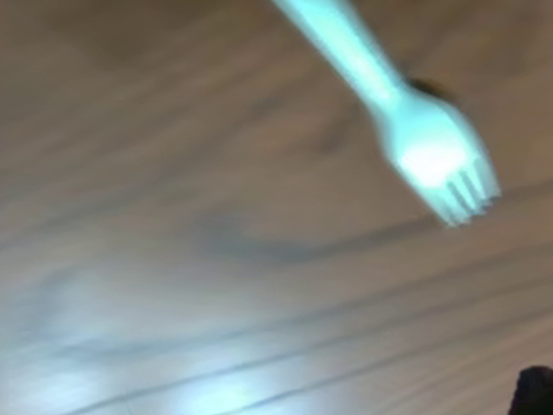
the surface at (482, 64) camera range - 223 millimeters
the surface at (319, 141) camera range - 218 millimeters
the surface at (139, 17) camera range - 199 millimeters
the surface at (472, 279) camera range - 240 millimeters
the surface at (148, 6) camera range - 199 millimeters
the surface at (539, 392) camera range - 91 millimeters
